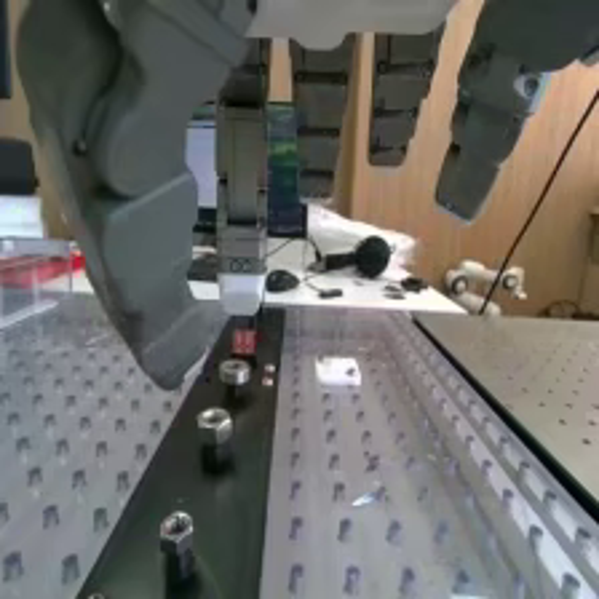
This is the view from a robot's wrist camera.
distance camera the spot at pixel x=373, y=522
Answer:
19.0 centimeters
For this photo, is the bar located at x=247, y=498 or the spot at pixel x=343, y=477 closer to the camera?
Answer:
The bar located at x=247, y=498
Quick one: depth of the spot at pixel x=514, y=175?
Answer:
276.5 centimeters
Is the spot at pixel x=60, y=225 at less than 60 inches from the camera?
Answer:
No
